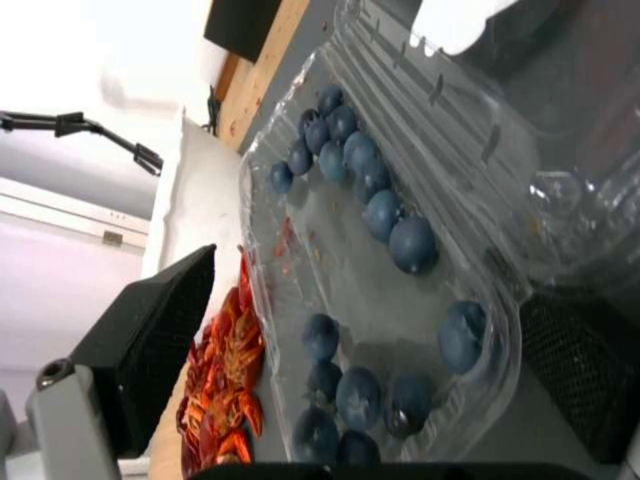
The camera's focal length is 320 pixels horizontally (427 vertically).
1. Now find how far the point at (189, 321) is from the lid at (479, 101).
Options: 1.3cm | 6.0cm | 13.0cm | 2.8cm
13.0cm
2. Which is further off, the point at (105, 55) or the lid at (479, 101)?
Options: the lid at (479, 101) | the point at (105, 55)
the point at (105, 55)
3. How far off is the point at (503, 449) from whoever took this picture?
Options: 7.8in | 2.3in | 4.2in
4.2in
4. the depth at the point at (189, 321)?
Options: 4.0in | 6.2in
4.0in
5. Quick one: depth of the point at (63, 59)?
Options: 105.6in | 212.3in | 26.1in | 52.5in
26.1in
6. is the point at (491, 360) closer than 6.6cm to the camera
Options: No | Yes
No
